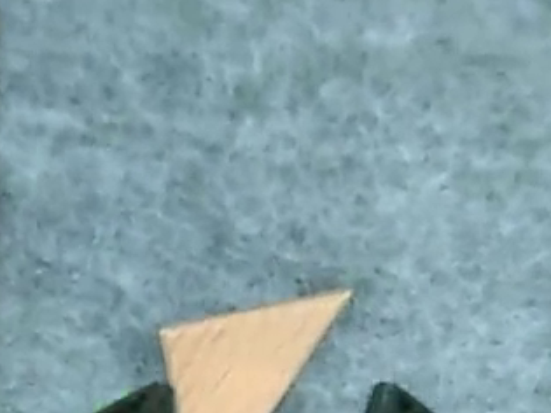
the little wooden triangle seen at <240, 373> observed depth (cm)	14
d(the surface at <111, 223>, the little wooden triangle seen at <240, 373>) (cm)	4
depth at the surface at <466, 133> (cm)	14
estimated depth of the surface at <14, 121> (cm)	14
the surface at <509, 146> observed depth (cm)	14
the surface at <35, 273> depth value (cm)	14
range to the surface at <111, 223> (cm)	14
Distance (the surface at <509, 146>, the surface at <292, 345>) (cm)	5
